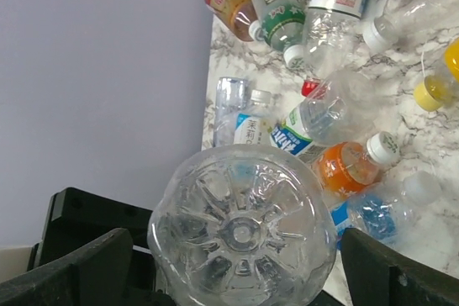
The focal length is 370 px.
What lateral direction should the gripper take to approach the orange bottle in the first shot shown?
right

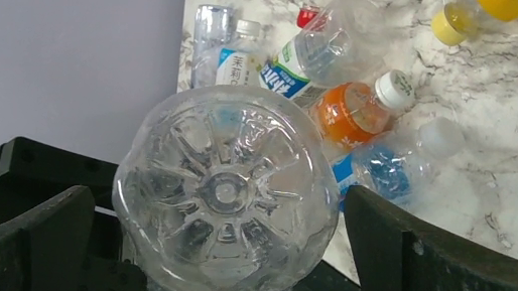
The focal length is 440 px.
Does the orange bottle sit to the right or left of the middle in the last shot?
right

